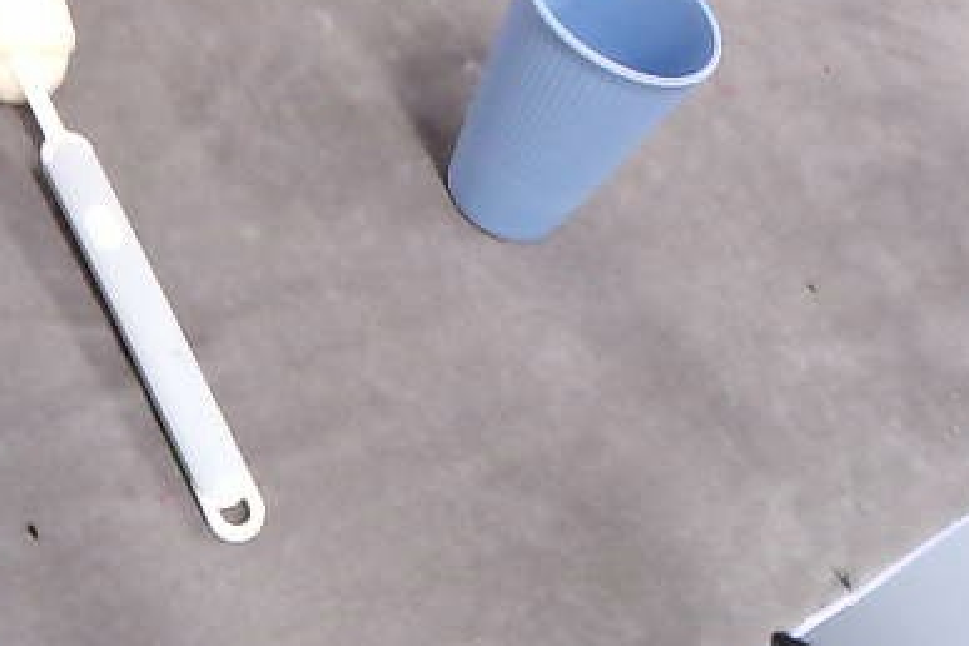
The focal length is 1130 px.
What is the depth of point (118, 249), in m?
0.40
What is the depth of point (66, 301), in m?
0.40
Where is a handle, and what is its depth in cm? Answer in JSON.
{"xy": [169, 369], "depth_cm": 38.6}
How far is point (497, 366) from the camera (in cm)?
45.8
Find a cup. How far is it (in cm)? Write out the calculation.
Location: (592, 13)
Opposite edges: (486, 60), (655, 123)
Apparent size = √((655 − 486)² + (123 − 60)²) = 180 px
Actual size ≈ 7.0 cm
Distance from the camera = focal length × actual size ÷ apparent size = 1130 × 7.0 ÷ 180 = 43.9 cm
